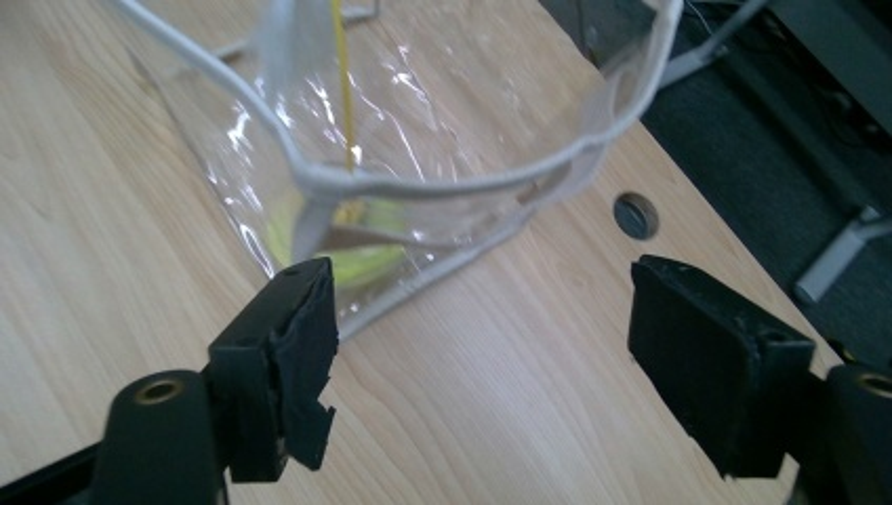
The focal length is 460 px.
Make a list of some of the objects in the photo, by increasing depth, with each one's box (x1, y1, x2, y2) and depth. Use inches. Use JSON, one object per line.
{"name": "yellow-green round object", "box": [267, 200, 404, 290], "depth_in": 13.1}
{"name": "yellow stick", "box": [332, 0, 356, 173], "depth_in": 15.6}
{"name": "white frame clear container", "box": [107, 0, 682, 339], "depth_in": 15.8}

